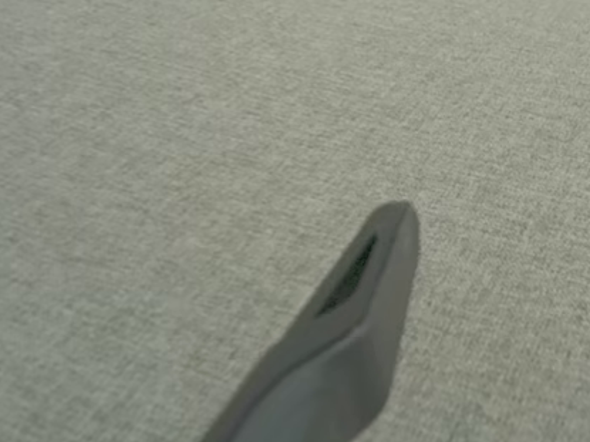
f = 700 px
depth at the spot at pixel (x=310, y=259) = 16.9 centimetres
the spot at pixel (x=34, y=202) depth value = 20.2 centimetres
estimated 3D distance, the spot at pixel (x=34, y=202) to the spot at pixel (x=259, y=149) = 5.4 centimetres
